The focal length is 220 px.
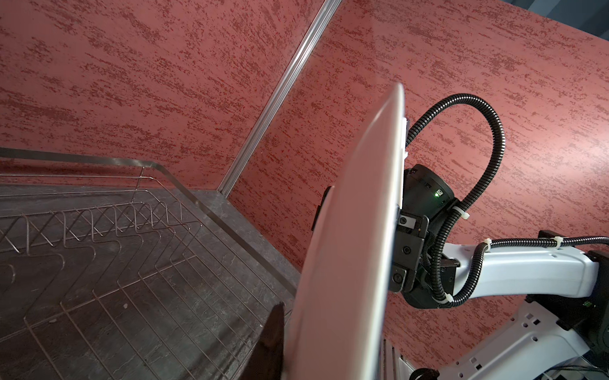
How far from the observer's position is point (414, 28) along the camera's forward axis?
2.245 feet

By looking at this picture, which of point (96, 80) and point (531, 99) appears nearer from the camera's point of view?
point (96, 80)

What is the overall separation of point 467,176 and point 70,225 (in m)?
0.901

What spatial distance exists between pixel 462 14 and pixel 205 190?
0.941 metres

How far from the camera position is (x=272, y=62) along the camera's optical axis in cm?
71.6

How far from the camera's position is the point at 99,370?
0.253 m

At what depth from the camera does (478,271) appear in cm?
27.4

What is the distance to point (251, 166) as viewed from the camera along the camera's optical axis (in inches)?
34.22

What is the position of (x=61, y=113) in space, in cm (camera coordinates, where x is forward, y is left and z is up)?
(38.2, 42.4, 12.5)

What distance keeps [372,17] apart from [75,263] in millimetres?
940

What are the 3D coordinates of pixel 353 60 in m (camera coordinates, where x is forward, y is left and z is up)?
(0.745, -0.166, 0.409)

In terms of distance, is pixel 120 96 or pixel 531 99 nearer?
pixel 120 96

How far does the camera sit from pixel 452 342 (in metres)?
0.634

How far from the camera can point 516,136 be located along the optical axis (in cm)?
59.5

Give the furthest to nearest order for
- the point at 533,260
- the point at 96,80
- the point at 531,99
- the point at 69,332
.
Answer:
1. the point at 531,99
2. the point at 96,80
3. the point at 533,260
4. the point at 69,332

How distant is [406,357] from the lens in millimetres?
674

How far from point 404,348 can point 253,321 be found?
0.513 m

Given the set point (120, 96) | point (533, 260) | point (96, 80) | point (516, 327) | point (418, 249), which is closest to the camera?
point (418, 249)

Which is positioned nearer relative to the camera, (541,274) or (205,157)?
(541,274)

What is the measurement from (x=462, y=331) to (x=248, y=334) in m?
0.601

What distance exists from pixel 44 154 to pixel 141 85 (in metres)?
0.196

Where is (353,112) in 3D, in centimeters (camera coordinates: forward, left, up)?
(74.2, -16.2, 24.2)

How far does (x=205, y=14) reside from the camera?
1.534 ft
